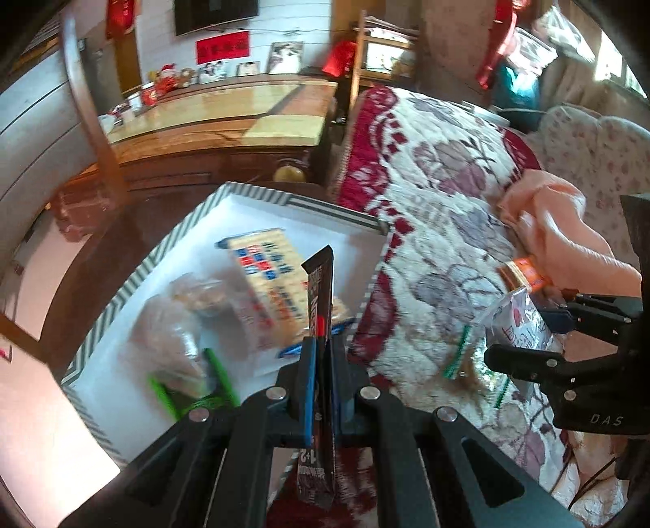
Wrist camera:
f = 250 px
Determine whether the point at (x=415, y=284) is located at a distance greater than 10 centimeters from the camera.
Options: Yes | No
Yes
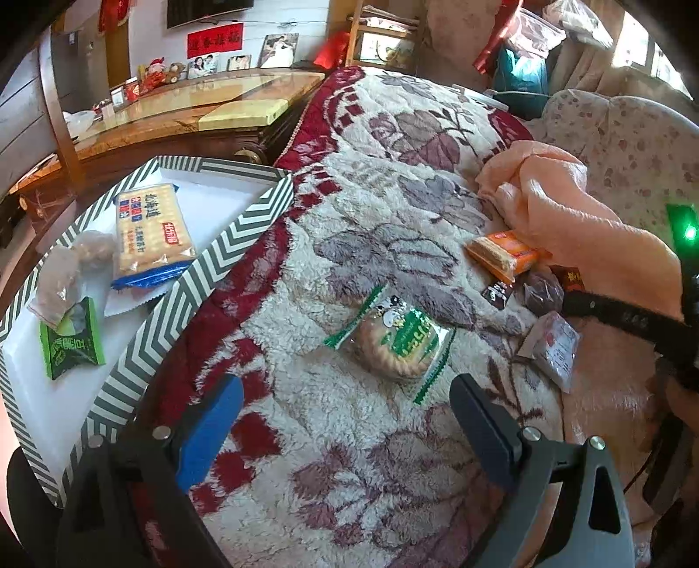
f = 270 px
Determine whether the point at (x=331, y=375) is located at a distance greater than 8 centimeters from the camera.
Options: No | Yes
Yes
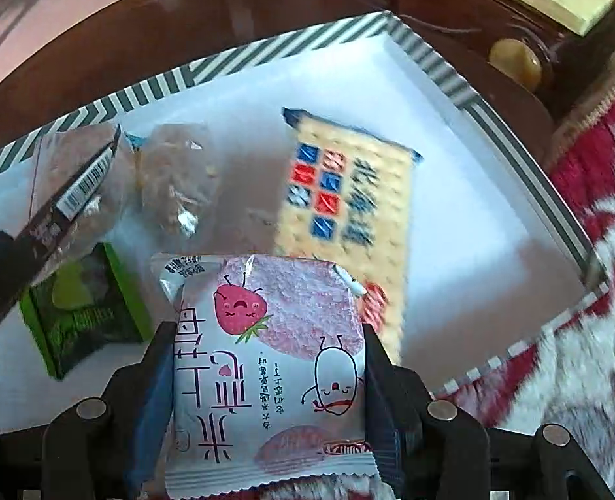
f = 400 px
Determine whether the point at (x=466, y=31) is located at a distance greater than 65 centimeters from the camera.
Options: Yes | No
No
